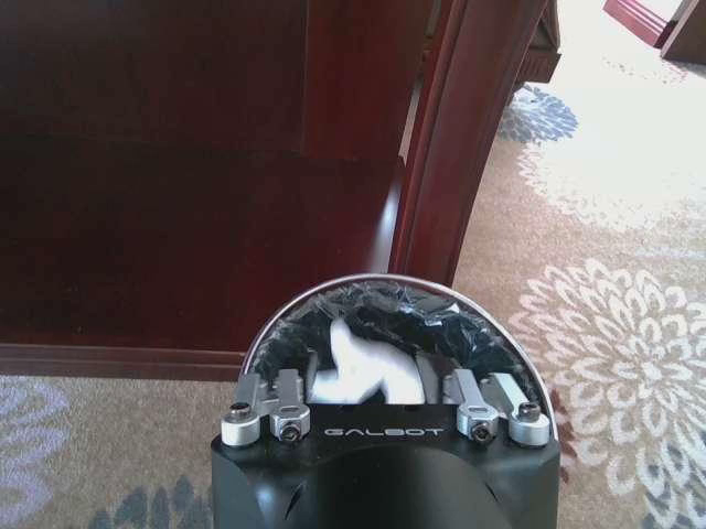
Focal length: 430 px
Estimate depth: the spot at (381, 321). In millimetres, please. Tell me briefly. Maybe 400 millimetres.
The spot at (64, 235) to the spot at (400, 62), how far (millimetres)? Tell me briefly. Roughly 575 millimetres.
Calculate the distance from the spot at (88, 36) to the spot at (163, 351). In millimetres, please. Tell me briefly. Estimated: 500 millimetres.
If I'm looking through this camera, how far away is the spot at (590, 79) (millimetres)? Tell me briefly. The depth is 1419 millimetres.
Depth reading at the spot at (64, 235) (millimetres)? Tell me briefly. That's 617 millimetres.
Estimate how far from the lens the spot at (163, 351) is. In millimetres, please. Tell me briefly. Estimated at 518 millimetres.
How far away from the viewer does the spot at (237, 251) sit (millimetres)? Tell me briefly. 630 millimetres from the camera.
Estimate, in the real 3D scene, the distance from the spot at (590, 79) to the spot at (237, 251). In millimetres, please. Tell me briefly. 1383 millimetres
